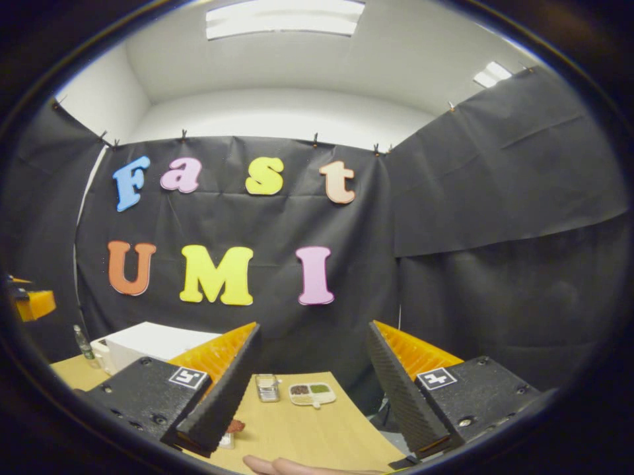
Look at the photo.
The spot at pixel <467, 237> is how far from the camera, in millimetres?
Its depth is about 686 millimetres.
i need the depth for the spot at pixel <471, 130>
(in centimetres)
The depth is 60.0 centimetres.
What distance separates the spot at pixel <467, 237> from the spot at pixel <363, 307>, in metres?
About 0.659 metres apart.
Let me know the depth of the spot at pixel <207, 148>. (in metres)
It's roughly 1.002 metres from the lens.
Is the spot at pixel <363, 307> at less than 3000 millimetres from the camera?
yes
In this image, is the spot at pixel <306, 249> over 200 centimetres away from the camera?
no
